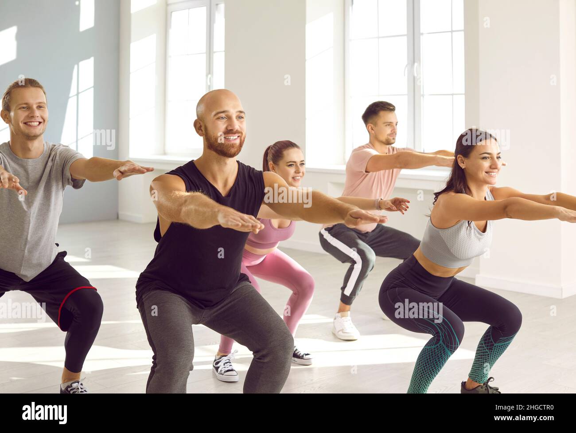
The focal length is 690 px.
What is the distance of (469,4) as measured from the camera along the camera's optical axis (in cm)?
547

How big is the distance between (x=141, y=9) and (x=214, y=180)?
707cm

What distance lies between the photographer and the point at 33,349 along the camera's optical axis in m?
3.59

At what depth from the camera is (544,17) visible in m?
4.56

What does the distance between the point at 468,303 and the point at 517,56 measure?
2700 millimetres

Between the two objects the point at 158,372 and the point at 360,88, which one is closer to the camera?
the point at 158,372

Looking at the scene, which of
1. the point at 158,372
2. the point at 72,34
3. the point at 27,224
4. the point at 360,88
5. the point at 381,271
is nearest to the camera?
the point at 158,372

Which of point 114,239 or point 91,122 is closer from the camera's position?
point 114,239

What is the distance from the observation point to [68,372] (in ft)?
9.22

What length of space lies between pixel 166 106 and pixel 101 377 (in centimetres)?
640

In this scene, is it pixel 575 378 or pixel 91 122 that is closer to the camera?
pixel 575 378

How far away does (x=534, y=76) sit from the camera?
4652mm

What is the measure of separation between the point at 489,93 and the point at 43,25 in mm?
5539

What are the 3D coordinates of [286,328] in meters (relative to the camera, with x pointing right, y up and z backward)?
(0.00, -0.37, -2.26)

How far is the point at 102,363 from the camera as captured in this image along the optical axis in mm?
3350

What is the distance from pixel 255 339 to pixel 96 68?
7.21m

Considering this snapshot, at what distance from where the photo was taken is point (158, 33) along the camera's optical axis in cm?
893

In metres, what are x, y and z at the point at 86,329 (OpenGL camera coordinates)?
(-0.79, -0.44, -2.68)

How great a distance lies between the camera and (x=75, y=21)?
8.36m

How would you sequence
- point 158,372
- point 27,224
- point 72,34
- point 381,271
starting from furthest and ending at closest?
point 72,34, point 381,271, point 27,224, point 158,372

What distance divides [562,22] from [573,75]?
0.38 m

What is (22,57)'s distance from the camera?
7.95 m

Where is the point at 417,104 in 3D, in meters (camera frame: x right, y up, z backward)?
(1.18, 1.02, -6.27)
